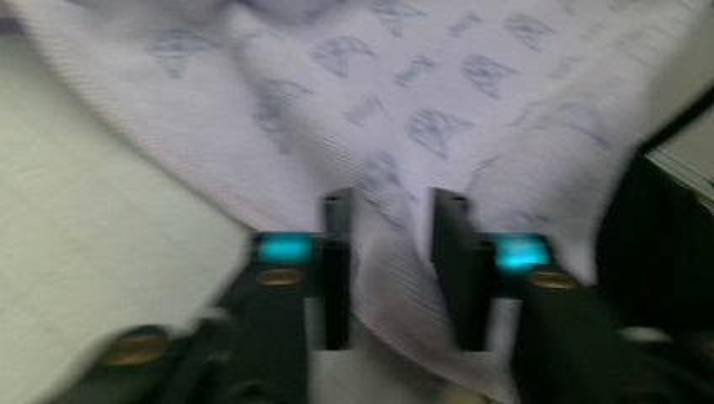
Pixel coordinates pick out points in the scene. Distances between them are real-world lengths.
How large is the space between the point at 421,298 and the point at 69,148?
0.14 m

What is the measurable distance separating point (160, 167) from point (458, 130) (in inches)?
4.88

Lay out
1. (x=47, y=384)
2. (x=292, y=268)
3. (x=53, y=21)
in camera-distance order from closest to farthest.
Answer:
1. (x=292, y=268)
2. (x=47, y=384)
3. (x=53, y=21)

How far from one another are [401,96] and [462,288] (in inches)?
4.47

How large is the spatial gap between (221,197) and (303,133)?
0.121 feet

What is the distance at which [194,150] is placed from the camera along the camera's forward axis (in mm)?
129

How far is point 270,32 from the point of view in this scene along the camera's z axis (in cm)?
16.4

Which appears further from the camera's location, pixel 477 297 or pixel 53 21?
pixel 53 21

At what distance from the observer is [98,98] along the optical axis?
0.13 metres

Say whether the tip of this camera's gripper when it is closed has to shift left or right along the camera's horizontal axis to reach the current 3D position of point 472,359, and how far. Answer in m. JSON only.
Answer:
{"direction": "right", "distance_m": 0.021}

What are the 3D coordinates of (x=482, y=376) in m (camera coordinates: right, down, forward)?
(0.034, 0.047, 0.097)

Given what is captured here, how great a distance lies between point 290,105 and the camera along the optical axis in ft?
0.45

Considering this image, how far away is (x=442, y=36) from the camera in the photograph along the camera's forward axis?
0.20m

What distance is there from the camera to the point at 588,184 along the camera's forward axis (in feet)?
0.45

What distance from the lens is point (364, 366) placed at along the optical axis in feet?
0.39

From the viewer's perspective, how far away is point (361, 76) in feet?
0.55

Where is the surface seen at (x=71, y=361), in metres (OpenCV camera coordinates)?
(-0.083, 0.046, 0.105)

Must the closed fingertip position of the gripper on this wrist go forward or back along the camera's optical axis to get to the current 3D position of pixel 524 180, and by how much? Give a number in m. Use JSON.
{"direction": "forward", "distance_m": 0.021}

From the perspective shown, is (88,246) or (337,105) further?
(337,105)

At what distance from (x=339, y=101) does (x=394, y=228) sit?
0.06m

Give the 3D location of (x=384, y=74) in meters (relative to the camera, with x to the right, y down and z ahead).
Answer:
(0.013, -0.061, 0.174)

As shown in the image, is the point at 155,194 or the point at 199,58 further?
the point at 199,58

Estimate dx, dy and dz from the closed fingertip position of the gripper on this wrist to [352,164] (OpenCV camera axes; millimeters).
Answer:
(-11, -21, 13)

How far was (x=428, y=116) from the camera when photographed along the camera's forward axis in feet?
0.55

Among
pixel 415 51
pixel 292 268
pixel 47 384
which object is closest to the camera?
pixel 292 268

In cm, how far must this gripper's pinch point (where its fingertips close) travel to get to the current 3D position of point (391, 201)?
1.0

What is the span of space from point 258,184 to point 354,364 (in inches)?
2.67
